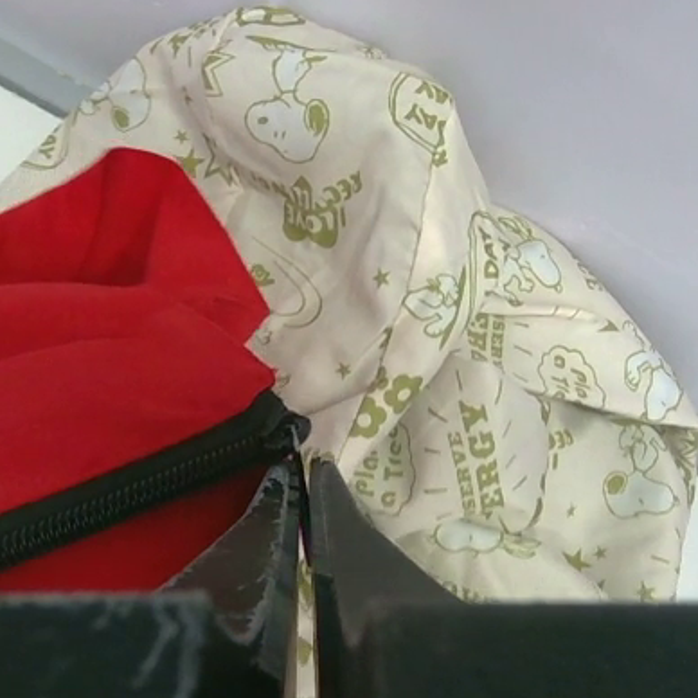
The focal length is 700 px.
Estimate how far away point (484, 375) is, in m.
0.282
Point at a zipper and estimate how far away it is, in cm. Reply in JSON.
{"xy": [8, 540], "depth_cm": 16.5}
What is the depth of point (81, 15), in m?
0.355
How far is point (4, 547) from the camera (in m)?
0.165
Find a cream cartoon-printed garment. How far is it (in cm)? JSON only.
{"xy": [511, 430], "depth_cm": 29.3}
